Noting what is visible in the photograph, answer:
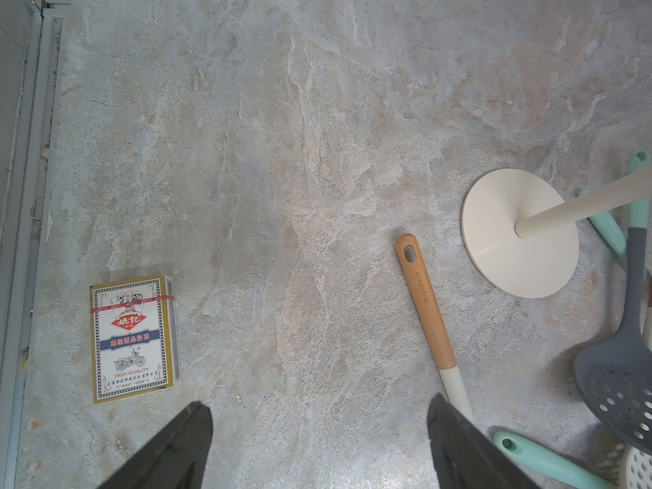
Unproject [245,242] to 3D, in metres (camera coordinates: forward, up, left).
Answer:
(0.262, 0.001, 0.078)

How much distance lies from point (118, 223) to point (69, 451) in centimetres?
17.6

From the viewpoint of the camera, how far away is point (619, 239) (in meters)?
0.313

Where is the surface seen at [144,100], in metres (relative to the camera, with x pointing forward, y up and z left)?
(0.284, 0.138, 0.187)

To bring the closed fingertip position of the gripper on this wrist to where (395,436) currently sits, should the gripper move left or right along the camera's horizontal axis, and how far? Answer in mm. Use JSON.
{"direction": "right", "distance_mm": 64}

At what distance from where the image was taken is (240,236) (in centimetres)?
26.3

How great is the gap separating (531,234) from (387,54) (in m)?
0.255

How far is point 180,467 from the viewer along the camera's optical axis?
0.236 ft

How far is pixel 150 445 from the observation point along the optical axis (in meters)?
0.070

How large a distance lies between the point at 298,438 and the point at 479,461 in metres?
0.207

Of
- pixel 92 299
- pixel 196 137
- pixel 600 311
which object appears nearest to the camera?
pixel 92 299

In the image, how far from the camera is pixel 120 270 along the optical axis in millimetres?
241

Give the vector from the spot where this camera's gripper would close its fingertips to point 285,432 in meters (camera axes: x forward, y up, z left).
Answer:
(0.135, -0.097, 0.033)

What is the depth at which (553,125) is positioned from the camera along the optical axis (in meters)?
0.353

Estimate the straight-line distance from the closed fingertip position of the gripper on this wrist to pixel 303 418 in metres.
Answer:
0.166

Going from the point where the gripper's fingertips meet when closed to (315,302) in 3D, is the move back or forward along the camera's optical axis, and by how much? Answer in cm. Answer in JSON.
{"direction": "forward", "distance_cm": 16.5}

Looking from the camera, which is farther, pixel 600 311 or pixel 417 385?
pixel 600 311

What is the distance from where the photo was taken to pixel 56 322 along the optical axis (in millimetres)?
224

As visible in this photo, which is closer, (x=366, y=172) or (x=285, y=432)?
(x=285, y=432)

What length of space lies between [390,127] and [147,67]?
26.8 cm

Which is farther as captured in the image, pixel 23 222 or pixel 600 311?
pixel 600 311

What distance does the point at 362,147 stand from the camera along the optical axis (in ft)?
1.007

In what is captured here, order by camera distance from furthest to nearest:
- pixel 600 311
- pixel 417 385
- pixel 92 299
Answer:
pixel 600 311
pixel 417 385
pixel 92 299

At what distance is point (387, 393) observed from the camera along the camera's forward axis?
0.248 metres

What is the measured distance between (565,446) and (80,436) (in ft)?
1.421

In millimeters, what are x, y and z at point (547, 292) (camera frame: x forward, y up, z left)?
(295, -49, -237)

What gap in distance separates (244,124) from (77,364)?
9.94 inches
